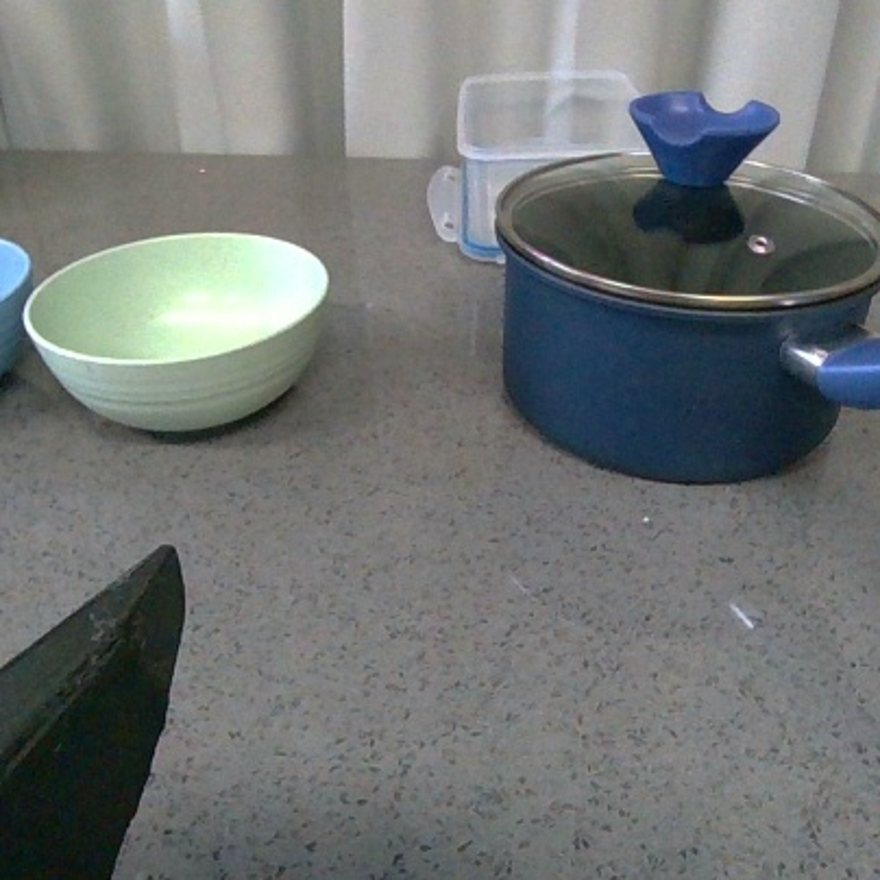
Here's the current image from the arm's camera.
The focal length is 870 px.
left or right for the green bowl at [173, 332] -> left
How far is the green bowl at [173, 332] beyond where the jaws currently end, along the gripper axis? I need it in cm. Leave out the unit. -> 31.5
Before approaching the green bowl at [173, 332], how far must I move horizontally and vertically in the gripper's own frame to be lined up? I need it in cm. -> left 15.0, down 13.0
